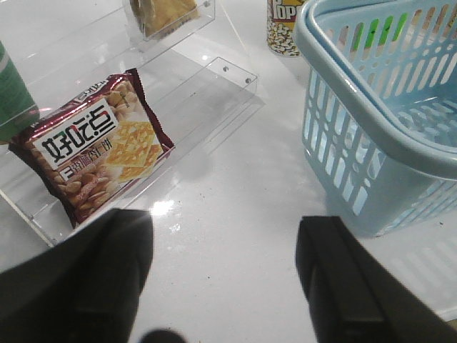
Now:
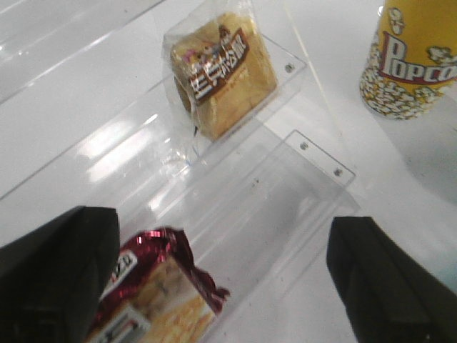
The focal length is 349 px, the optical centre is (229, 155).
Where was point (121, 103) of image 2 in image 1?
[94, 56]
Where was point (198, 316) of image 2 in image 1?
[151, 142]
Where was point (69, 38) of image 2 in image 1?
[54, 20]
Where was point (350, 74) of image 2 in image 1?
[261, 34]
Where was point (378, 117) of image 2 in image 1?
[279, 56]
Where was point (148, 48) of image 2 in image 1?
[115, 24]
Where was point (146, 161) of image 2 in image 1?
hidden
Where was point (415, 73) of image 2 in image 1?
[291, 13]
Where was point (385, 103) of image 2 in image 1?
[280, 43]
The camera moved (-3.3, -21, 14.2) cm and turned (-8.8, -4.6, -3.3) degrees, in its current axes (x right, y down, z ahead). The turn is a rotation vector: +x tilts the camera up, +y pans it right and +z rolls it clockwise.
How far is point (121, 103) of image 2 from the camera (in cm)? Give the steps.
Same point in image 1: (94, 56)
Lens distortion: small
Without the rotation = (94, 56) rotated by (8.8, 4.6, 3.3) degrees = (126, -9)
Shift in y = -9 - 103 = -112 px
Pixels from centre = -9 - 155 = -164 px
Depth = (focal length * move down - pixels from centre * move ahead) / shift = (349 * (-21) - (-164) * 14.2) / (-112) = (-7329 - (-2328.8)) / (-112) = -5000.2 / (-112) = 44.6 cm
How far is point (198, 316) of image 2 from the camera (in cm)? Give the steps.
Same point in image 1: (151, 142)
Lens distortion: small
Without the rotation = (151, 142) rotated by (8.8, 4.6, 3.3) degrees = (181, 84)
Shift in y = 84 - 316 = -232 px
Pixels from centre = 84 - 155 = -71 px
Depth = (focal length * move down - pixels from centre * move ahead) / shift = (349 * (-21) - (-71) * 14.2) / (-232) = (-7329 - (-1008.2)) / (-232) = -6320.8 / (-232) = 27.2 cm
